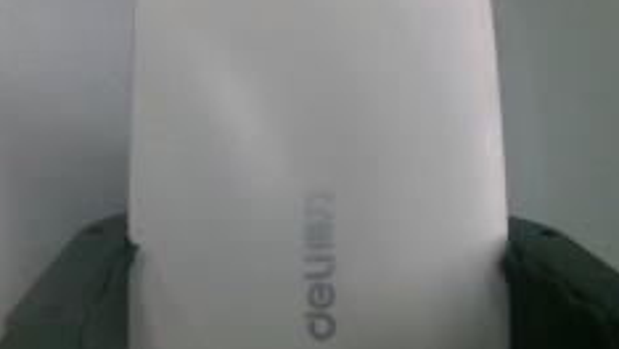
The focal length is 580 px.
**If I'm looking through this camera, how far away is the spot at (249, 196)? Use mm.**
84

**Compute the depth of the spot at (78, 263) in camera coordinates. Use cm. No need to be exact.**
8

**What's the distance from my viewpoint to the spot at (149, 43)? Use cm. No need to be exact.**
9

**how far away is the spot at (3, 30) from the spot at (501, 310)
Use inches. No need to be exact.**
5

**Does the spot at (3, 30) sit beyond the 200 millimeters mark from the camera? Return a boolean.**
False

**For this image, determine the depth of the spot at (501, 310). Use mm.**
85

